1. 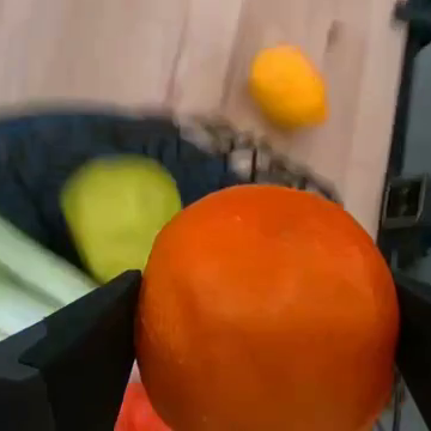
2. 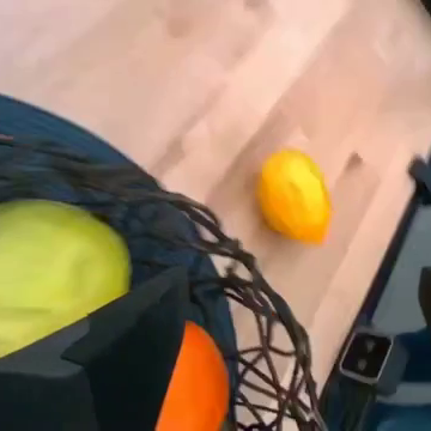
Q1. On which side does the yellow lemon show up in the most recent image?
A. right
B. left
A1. A

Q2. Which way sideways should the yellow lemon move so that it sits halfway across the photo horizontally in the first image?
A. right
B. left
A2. B

